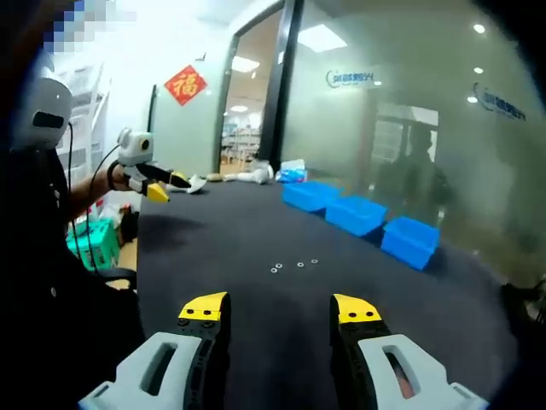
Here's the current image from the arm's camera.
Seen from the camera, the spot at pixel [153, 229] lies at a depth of 29.3 cm.
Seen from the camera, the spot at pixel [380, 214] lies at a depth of 42.7 cm.
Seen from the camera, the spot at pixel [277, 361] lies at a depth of 12.1 cm.
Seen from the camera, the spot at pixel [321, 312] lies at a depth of 18.5 cm.
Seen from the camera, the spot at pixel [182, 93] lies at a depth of 124.7 cm.
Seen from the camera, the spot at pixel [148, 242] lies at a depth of 25.3 cm.
